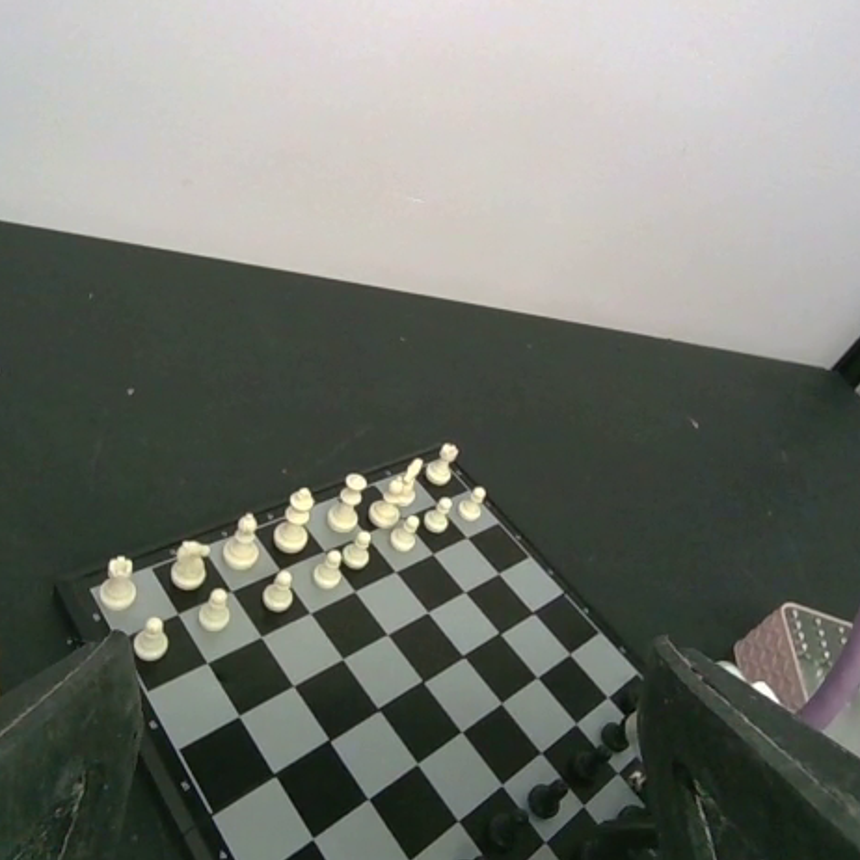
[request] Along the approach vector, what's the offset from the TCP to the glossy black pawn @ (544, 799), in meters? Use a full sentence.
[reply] The forward distance from the fingertips along the tool axis to the glossy black pawn @ (544, 799) is 0.170 m.
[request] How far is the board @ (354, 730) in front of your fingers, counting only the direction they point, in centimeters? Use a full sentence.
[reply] Depth-wise, along the approach, the board @ (354, 730) lies in front of the fingers by 18.8 cm.
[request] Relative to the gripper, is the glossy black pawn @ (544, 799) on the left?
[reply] No
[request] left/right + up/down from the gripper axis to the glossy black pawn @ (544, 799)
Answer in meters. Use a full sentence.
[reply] In the gripper frame, pointing the fingers straight at the glossy black pawn @ (544, 799) calls for a shift of 0.073 m to the right and 0.241 m down.
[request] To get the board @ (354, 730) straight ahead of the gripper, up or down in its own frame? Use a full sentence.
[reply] To aim directly at the board @ (354, 730), the end effector must shift, in its own frame, down.
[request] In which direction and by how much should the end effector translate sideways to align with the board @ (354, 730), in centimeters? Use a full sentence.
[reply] The off-center distance of the board @ (354, 730) from the gripper centerline is 2.0 cm to the left.
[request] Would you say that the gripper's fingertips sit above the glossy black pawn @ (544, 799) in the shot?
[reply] Yes.
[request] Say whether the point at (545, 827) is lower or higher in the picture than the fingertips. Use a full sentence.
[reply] The point at (545, 827) is lower in the picture.
